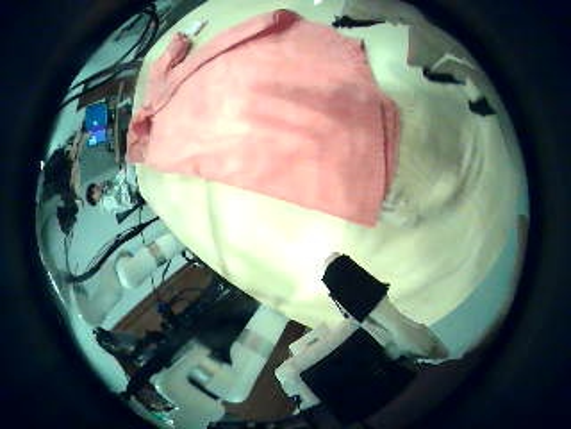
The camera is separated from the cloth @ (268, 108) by 0.115 meters.
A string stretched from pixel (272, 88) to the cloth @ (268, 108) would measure 0.021 meters.
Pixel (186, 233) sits 0.349 meters from the camera.
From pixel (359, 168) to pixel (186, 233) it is 0.440 meters.
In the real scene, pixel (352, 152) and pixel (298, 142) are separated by 0.050 meters, point to point.
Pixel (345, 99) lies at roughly 0.084 meters from the camera.
